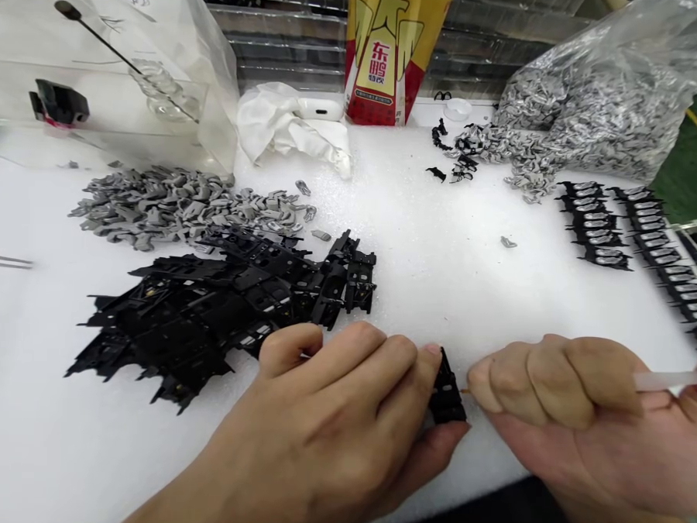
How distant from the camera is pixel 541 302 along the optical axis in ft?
0.605

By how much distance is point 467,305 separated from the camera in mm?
184

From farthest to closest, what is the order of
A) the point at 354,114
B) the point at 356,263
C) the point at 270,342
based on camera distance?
the point at 354,114
the point at 356,263
the point at 270,342

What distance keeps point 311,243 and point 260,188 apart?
7.3 centimetres

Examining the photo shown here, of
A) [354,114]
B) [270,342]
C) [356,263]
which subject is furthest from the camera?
[354,114]

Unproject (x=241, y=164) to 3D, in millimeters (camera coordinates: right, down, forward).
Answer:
(-83, -104, 214)

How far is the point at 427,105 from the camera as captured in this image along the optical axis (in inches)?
10.68

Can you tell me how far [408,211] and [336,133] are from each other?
0.111 meters

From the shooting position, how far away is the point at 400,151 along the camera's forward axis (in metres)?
0.225

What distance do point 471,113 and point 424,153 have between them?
135 millimetres

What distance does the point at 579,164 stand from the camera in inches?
8.28

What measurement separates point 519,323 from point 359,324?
0.145 metres

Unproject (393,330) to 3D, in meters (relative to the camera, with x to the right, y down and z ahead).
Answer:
(0.035, 0.068, 0.179)

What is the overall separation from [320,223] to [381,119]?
0.504ft

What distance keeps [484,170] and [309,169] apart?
0.547ft

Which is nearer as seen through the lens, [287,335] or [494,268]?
[287,335]

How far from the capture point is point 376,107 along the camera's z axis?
8.70 inches

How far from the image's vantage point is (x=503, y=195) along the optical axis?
215 mm

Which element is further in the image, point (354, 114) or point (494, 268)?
point (354, 114)

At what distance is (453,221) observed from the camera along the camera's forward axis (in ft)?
0.675

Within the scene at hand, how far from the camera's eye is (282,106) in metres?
0.190

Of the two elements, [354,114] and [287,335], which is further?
[354,114]

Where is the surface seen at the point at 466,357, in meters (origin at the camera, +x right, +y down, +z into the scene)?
(0.088, 0.095, 0.172)
